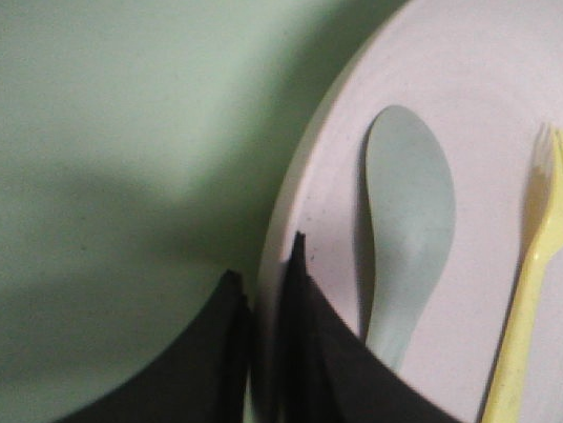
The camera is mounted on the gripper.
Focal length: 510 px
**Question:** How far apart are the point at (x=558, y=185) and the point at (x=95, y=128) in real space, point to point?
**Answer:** Approximately 18.5 centimetres

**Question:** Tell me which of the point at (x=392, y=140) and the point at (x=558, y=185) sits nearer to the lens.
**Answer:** The point at (x=392, y=140)

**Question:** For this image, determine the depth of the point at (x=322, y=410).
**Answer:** Approximately 7.3 centimetres

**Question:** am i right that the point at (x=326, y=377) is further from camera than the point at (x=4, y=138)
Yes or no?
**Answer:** No

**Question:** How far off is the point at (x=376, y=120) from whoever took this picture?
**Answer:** Approximately 15.9 centimetres

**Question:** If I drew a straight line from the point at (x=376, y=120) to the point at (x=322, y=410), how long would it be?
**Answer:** Approximately 10.5 centimetres

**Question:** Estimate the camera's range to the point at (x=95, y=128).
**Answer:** Approximately 12.0 centimetres

